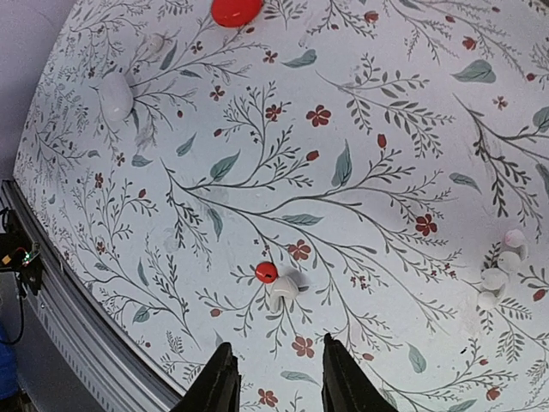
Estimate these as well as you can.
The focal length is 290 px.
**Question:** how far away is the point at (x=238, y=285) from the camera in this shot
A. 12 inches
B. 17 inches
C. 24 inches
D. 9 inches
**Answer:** D.

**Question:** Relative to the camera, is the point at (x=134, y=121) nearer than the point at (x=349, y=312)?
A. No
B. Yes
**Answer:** A.

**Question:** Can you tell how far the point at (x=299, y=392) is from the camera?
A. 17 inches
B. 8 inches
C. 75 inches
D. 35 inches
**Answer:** B.

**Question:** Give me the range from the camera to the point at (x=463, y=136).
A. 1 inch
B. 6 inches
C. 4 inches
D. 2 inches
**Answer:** B.

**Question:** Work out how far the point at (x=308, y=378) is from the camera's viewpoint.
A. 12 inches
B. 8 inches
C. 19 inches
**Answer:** B.

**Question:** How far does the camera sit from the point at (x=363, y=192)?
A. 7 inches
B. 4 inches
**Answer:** A.

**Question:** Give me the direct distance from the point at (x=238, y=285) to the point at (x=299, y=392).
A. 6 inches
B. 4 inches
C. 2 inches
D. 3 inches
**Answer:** B.

